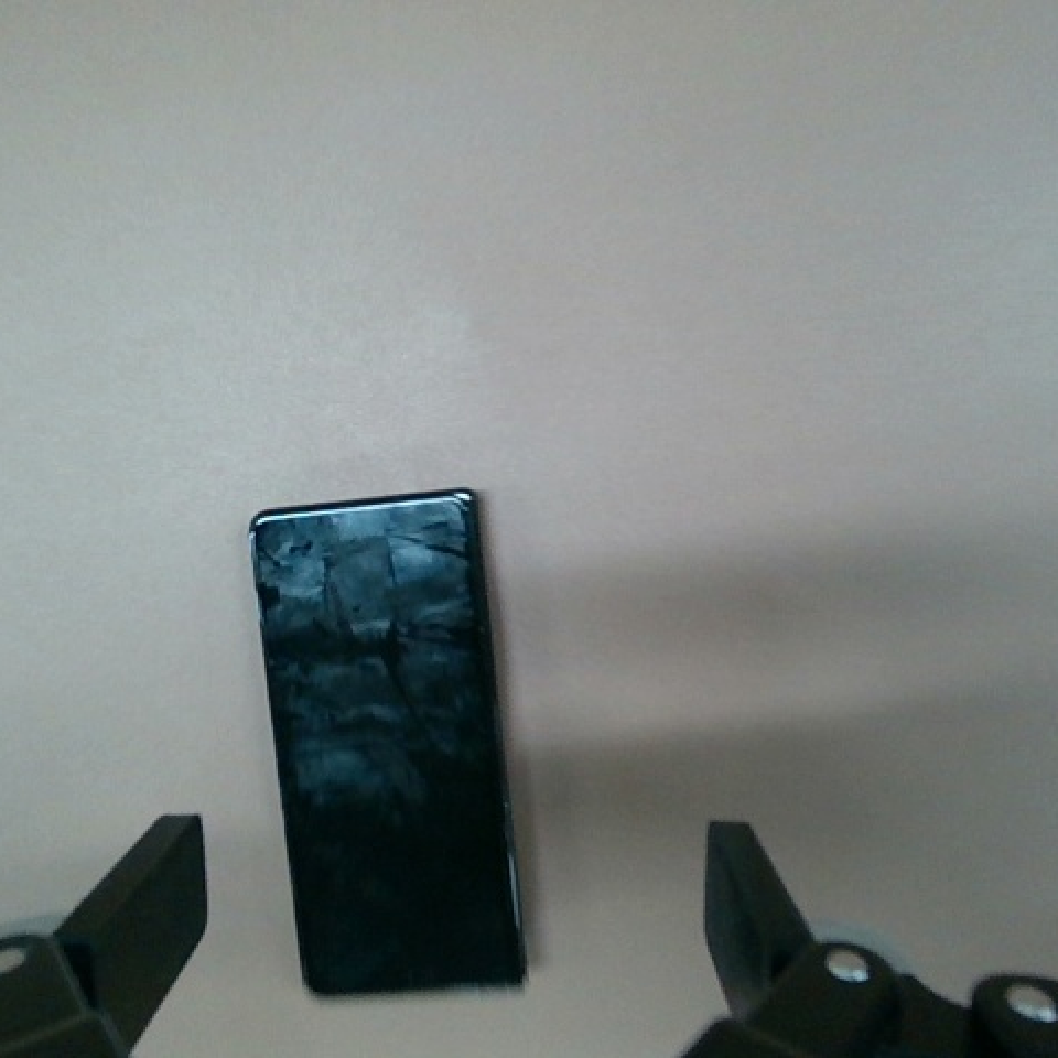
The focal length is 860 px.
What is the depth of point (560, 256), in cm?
26.5
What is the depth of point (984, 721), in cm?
26.6
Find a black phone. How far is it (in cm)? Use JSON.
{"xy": [373, 607], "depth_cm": 26.7}
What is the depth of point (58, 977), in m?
0.105
